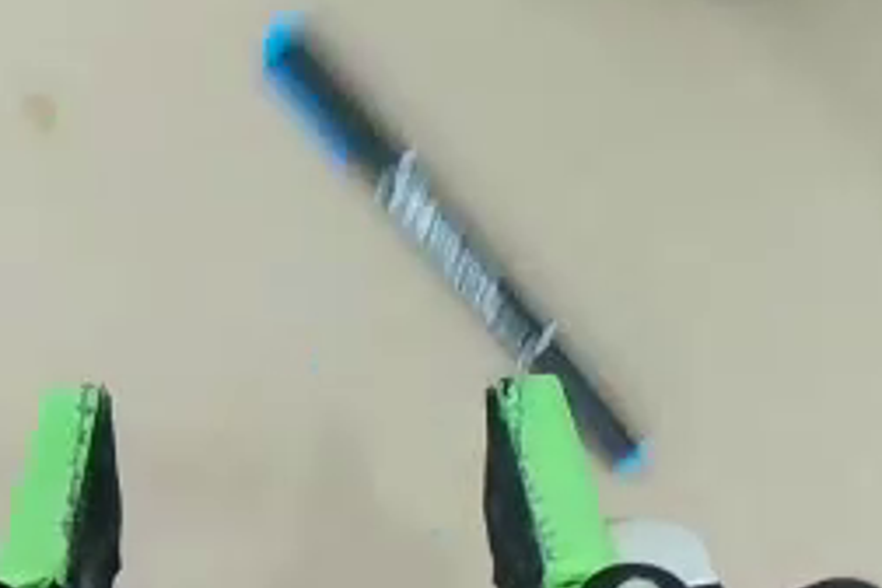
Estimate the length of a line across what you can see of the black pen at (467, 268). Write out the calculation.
Actual span ~ 13.6 cm
Edges: (266, 29), (636, 467)
Span in the image = sqrt((636 - 266)**2 + (467 - 29)**2) = 573 px
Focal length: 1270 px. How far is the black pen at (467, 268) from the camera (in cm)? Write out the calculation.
Distance = focal length * actual span / span in the image = 1270 * 13.6 / 573 = 30.1 cm
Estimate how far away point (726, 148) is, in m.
0.293
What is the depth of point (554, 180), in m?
0.295
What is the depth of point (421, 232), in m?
0.293
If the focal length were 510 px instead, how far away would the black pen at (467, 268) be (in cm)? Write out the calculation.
Distance = focal length * actual span / span in the image = 510 * 13.6 / 573 = 12.1 cm
